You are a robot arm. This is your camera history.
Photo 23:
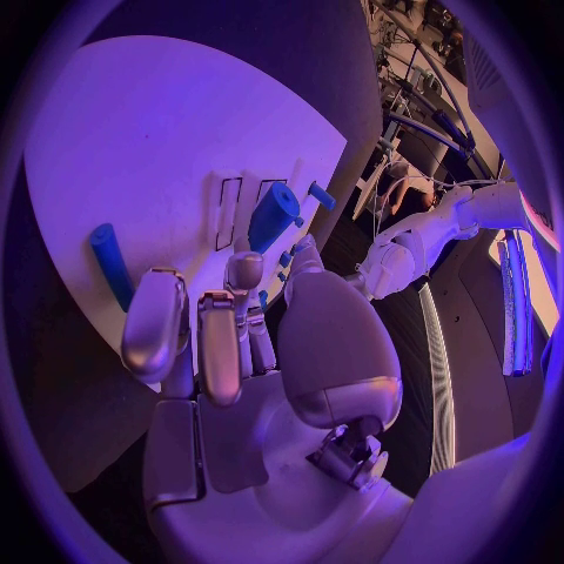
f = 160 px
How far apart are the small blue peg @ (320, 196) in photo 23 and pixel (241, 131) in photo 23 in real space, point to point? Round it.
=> 15cm
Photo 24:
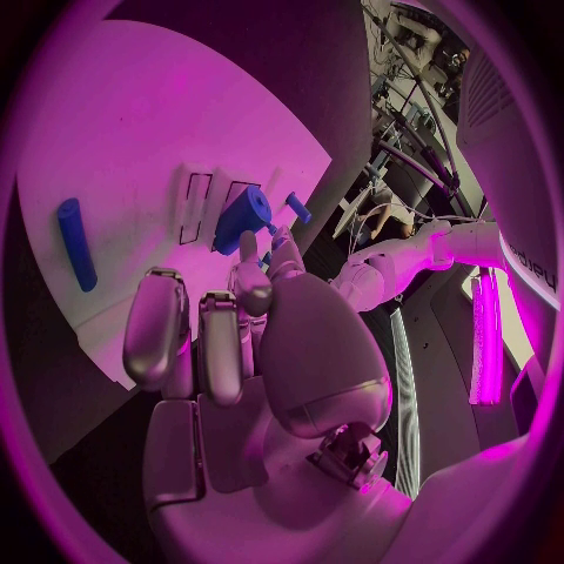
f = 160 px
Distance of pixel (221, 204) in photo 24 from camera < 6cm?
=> Nope
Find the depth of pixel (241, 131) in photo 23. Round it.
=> 9cm
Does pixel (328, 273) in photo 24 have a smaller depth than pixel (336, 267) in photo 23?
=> Nope
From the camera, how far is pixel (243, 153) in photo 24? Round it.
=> 12cm
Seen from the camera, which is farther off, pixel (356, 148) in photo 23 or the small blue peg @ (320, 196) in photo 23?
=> Pixel (356, 148) in photo 23
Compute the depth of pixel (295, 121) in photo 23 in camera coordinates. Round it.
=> 12cm
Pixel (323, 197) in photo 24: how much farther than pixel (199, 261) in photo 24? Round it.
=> 24cm
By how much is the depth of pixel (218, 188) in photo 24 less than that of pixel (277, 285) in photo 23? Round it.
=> 32cm
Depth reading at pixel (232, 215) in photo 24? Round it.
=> 13cm
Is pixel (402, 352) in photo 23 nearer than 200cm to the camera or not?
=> Yep
